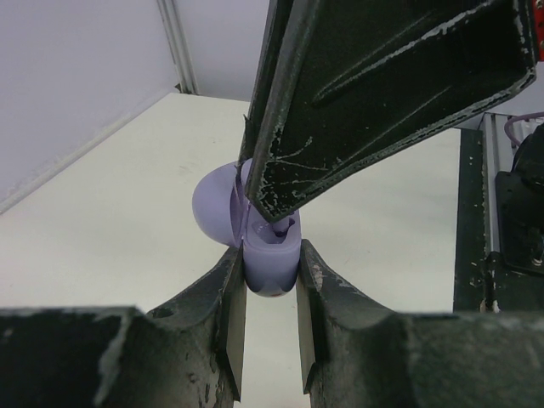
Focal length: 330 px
Question: Depth to the spot at pixel <93, 264>, please.
Answer: 46.1 centimeters

Question: How far would I have to move to get from the spot at pixel <272, 69> to the spot at pixel <438, 131> in a straight line?
Answer: 4.9 centimeters

Question: I'd like to know which is nearer the camera: the spot at pixel <272, 69> or the spot at pixel <18, 31>.
Answer: the spot at pixel <272, 69>

Question: The spot at pixel <6, 240> or the spot at pixel <217, 147>: which one is nearer the camera?
Answer: the spot at pixel <6, 240>

